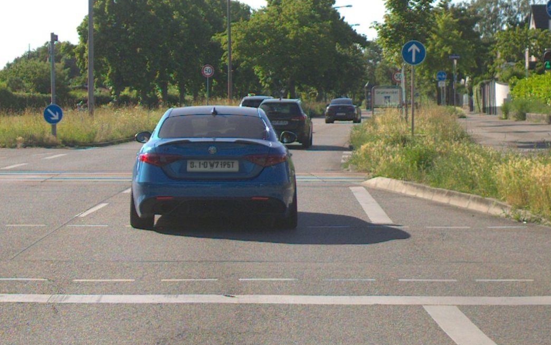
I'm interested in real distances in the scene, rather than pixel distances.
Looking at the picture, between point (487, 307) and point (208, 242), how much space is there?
563cm

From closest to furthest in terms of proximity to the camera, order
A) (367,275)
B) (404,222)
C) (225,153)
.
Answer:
(367,275) → (225,153) → (404,222)

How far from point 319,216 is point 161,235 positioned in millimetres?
3652

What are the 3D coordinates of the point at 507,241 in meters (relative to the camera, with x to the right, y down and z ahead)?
(2.43, 0.72, 19.08)

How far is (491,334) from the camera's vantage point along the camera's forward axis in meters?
11.8

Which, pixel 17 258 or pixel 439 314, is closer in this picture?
pixel 439 314

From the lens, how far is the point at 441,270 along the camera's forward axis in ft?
51.7

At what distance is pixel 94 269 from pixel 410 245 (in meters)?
3.91

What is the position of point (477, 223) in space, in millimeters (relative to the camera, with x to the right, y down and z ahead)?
(2378, 591, 21394)

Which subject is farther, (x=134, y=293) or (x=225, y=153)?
(x=225, y=153)

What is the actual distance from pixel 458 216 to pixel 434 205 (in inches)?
84.3

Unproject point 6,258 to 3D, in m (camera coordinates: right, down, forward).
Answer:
(-2.45, 0.77, 16.44)

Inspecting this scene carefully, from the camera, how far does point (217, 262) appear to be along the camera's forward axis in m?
16.2

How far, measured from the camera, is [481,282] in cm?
1480

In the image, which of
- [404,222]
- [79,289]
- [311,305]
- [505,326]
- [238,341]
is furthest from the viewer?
[404,222]

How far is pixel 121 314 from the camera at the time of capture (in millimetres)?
12570

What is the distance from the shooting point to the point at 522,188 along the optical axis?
23.5m

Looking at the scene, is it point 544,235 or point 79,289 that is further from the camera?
point 544,235

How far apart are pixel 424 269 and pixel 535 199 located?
25.0ft

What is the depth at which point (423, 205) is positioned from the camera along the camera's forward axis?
24.7 meters

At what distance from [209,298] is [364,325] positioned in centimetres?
166

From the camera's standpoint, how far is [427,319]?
12513mm

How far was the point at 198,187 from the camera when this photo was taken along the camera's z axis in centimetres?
1911
